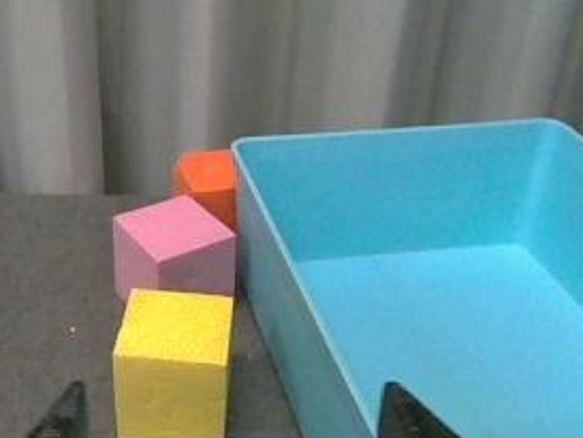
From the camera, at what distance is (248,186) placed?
0.526 meters

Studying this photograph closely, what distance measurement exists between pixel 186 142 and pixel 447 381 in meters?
0.304

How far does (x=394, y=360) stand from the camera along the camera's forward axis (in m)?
0.545

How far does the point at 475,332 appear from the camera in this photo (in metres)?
0.577

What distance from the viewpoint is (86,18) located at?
2.067 ft

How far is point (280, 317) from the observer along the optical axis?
1.598ft

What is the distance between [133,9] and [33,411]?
344mm

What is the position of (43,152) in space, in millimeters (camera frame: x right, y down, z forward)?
(-205, -55, 683)

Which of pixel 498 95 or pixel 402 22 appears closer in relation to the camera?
pixel 402 22

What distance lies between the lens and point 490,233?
67.0 cm

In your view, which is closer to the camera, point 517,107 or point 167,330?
point 167,330

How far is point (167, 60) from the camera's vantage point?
0.690 meters

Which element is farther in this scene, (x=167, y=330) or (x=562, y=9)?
(x=562, y=9)

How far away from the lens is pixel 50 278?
589 mm

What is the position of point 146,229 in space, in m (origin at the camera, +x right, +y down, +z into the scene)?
(-0.093, 0.007, 0.535)

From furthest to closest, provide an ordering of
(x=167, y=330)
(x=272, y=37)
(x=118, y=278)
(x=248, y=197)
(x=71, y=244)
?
(x=272, y=37)
(x=71, y=244)
(x=118, y=278)
(x=248, y=197)
(x=167, y=330)

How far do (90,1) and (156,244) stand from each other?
22.1 centimetres

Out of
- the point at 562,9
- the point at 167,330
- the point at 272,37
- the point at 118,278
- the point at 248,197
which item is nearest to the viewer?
the point at 167,330

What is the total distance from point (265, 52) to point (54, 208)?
0.220 meters

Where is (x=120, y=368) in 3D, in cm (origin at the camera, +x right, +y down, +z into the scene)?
(-8.8, 7.7, 43.0)

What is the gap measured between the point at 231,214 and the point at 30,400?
196mm

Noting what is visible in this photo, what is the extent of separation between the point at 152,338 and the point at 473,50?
16.57 inches

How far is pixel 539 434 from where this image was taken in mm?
502
